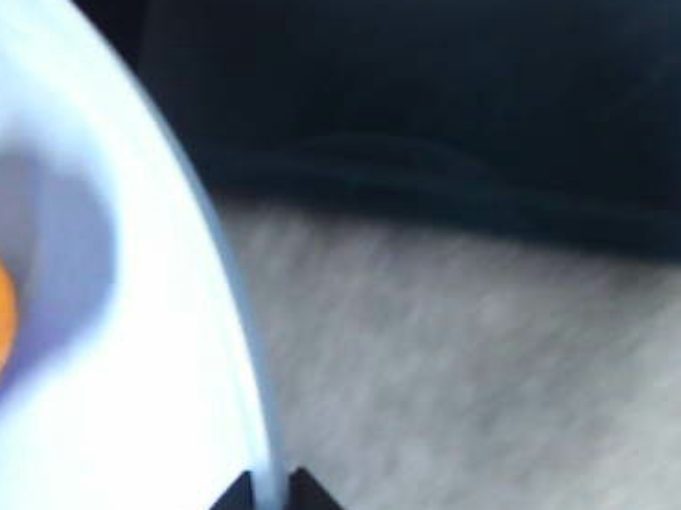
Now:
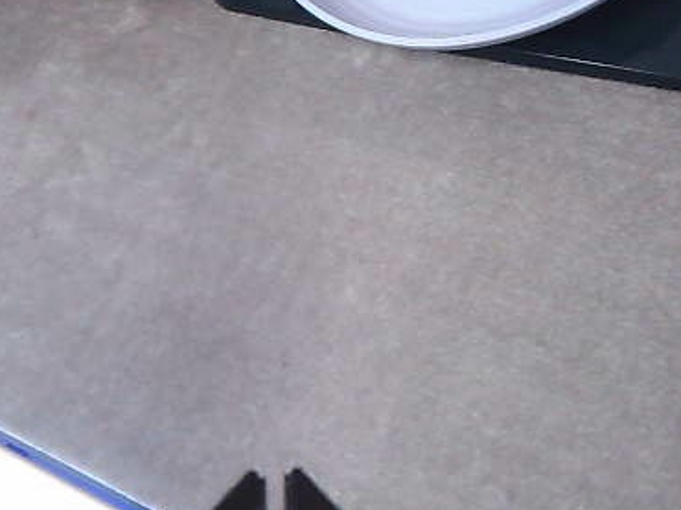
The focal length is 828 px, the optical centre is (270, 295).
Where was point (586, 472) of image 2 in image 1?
out of view
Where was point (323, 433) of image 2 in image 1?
out of view
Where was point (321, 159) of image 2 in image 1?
hidden
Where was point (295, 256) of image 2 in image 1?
out of view
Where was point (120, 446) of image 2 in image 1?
out of view
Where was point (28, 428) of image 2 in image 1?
out of view
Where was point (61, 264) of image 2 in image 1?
out of view
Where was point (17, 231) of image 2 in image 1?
out of view
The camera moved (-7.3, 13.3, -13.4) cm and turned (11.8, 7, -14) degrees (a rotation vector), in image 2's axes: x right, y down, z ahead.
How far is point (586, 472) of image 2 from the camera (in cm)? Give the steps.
Same point in image 1: out of view, so can't triangulate
Estimated depth ~ 28.1 cm
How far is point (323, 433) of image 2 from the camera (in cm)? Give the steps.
Same point in image 1: out of view, so can't triangulate
Estimated depth ~ 31.9 cm
